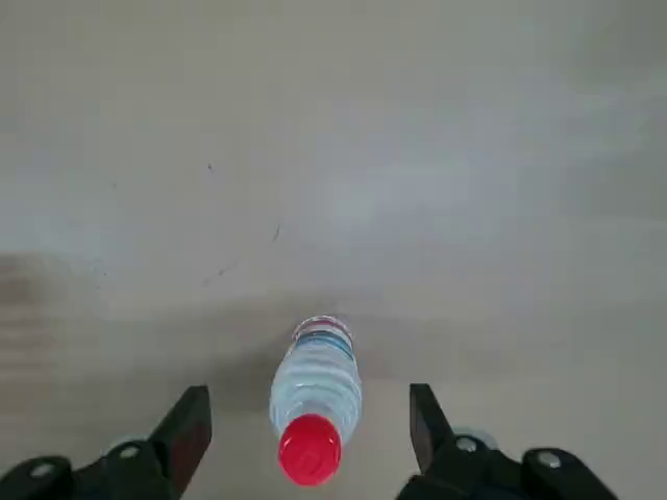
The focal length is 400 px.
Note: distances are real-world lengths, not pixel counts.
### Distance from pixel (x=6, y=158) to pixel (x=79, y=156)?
3.1 in

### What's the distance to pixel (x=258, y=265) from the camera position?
16.6 in

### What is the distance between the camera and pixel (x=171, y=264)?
16.7 in

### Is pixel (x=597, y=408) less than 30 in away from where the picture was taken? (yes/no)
Yes

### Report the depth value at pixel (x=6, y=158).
16.8 in

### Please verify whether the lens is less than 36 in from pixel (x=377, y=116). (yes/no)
Yes

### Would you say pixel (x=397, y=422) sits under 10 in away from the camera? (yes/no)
No

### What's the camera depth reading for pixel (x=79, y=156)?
16.7 in

